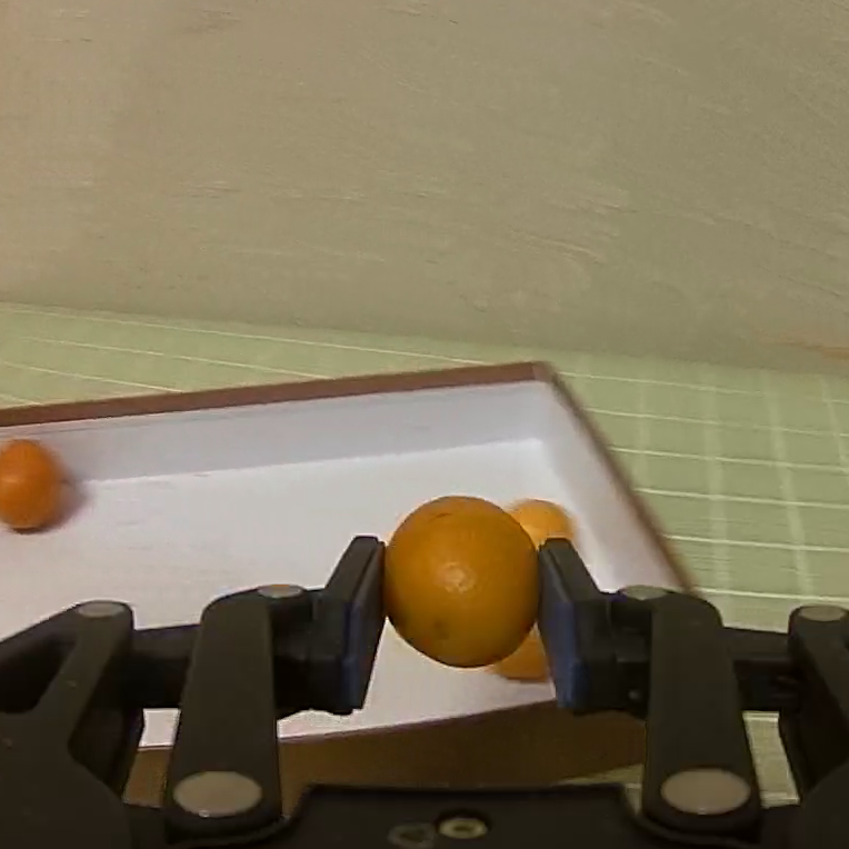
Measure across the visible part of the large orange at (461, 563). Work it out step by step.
Actual size ~ 2.8 cm
Endpoints: (461, 497), (461, 666)
Apparent size = 666 - 497 = 169 px
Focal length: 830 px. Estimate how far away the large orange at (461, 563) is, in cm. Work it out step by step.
Distance = focal length * actual size / apparent size = 830 * 2.8 / 169 = 13.8 cm
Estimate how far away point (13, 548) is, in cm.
33.9
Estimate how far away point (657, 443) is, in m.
0.43
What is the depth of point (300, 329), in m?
0.55
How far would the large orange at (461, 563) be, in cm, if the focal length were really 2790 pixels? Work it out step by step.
Distance = focal length * actual size / apparent size = 2790 * 2.8 / 169 = 46.2 cm
